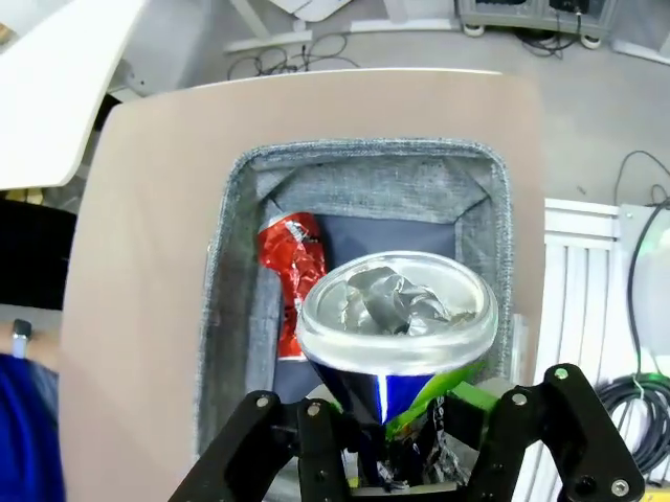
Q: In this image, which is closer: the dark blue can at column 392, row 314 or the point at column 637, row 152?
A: The dark blue can at column 392, row 314
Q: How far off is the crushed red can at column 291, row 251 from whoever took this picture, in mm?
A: 311 mm
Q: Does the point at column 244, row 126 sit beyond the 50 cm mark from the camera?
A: No
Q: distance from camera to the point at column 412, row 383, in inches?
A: 3.7 in
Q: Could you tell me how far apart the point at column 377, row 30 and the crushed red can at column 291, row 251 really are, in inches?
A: 56.9 in
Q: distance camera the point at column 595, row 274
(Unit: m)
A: 0.399 m
